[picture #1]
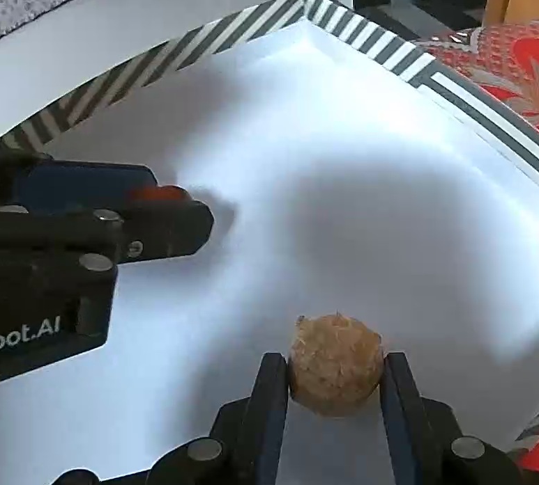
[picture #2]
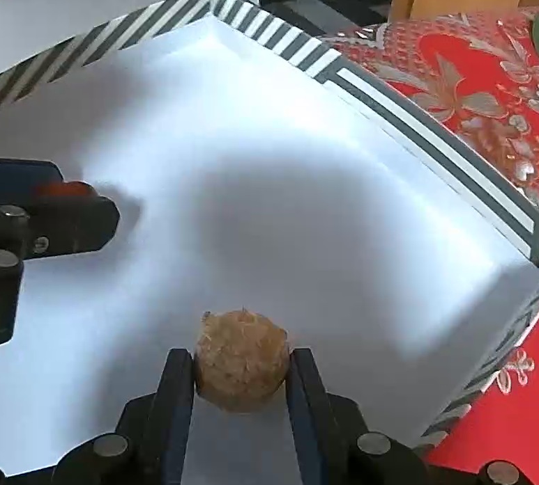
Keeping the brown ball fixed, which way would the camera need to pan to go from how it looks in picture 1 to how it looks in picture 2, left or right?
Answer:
right
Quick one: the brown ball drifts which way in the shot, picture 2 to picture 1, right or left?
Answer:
right
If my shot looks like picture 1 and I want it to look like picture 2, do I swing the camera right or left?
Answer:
right
